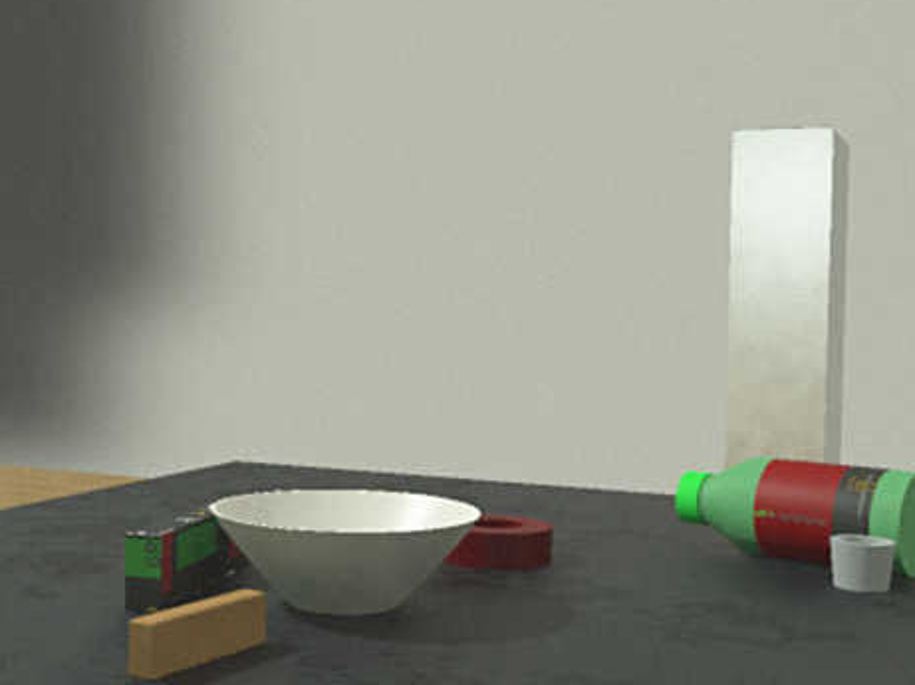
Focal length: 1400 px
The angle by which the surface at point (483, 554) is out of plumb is 0 degrees.
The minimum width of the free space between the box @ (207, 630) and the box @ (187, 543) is 5.7 cm.
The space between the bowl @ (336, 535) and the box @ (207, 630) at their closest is 3.1 cm.
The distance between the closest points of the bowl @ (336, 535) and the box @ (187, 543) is 1.0 cm.
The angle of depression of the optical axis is 2 degrees.
